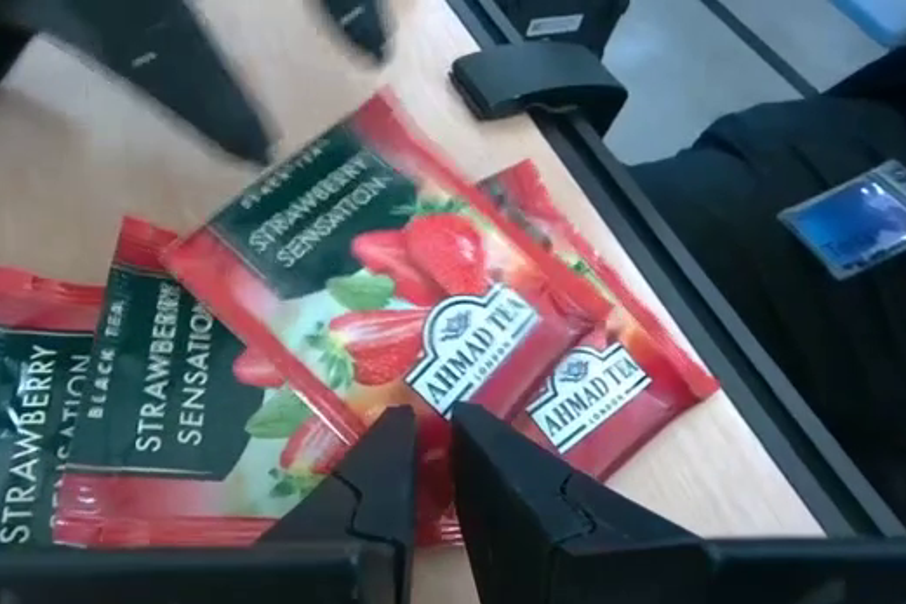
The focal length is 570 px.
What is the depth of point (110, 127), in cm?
16.5
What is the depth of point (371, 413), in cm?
11.1
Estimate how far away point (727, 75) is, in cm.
160.8
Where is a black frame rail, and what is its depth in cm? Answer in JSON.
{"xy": [842, 498], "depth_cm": 12.8}
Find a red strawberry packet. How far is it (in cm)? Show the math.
Position in the image: (362, 267)
Edges: (275, 169), (512, 415)
Apparent span = √((512 - 275)² + (415 - 169)²) = 342 px
Real span ≈ 7.7 cm
Distance = focal length × real span / apparent span = 570 × 7.7 / 342 = 12.8 cm
